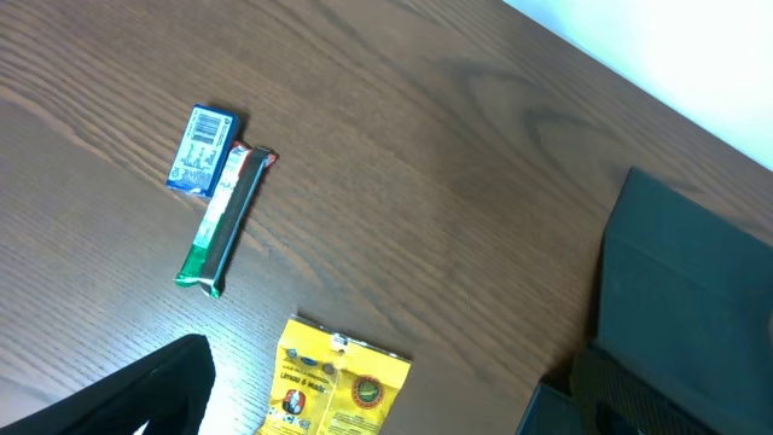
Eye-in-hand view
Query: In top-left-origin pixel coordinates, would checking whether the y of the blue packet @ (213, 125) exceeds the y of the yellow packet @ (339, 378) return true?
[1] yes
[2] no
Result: [2]
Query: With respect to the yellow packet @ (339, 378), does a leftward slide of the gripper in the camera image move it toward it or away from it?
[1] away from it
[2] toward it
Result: [2]
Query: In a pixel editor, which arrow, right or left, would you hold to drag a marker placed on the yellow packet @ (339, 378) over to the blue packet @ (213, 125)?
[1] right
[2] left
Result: [2]
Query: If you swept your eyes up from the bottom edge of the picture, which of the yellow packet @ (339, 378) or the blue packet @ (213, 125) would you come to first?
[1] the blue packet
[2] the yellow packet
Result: [2]
